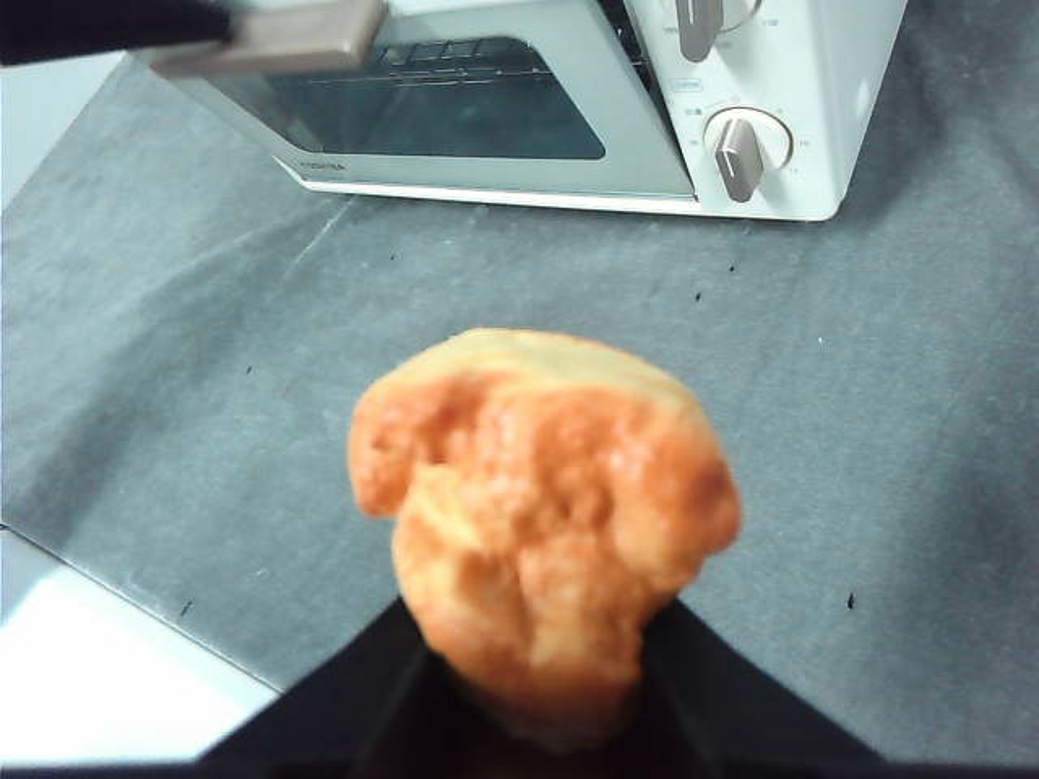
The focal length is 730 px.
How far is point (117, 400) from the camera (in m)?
0.53
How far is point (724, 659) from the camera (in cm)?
8.2
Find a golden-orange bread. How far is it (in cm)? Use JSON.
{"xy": [544, 505], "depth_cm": 8.0}
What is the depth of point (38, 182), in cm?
76.8
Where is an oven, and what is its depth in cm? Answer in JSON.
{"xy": [780, 67], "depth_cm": 26.7}
